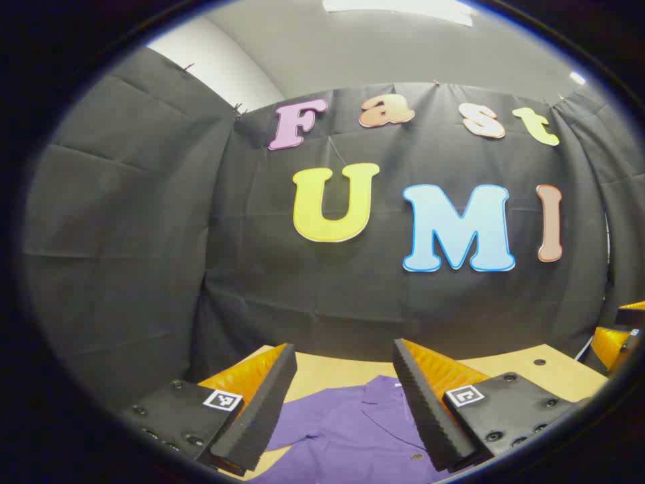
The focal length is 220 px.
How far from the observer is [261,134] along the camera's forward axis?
1.122 metres

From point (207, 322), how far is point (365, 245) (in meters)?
0.994

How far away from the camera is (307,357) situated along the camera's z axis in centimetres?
71.5

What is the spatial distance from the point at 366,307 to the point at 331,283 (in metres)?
0.167

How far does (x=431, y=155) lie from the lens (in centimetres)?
70.5

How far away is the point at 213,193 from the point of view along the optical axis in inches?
46.12

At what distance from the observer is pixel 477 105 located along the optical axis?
0.611m

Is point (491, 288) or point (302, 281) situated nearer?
point (491, 288)

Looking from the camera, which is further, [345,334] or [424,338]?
[345,334]

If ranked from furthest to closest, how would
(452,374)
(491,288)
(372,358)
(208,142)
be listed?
(208,142) → (372,358) → (491,288) → (452,374)

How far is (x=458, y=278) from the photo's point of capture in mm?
597

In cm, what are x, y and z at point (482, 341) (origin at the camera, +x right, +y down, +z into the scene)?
(57.1, 41.2, 53.5)

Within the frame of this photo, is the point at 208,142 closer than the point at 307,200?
No

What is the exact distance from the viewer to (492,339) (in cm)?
52.0

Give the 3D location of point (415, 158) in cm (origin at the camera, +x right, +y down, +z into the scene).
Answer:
(35.9, -38.0, 73.3)

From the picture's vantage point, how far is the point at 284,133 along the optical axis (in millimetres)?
1064

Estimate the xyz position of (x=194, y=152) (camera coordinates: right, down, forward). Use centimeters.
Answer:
(-77.5, -60.0, 101.3)

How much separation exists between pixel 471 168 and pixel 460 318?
0.633m

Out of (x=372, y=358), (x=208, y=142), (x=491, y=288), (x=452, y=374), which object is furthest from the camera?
(x=208, y=142)

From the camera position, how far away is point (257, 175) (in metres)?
1.051

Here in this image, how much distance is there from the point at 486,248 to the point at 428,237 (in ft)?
0.698

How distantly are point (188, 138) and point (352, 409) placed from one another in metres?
1.585

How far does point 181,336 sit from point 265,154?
1209 mm
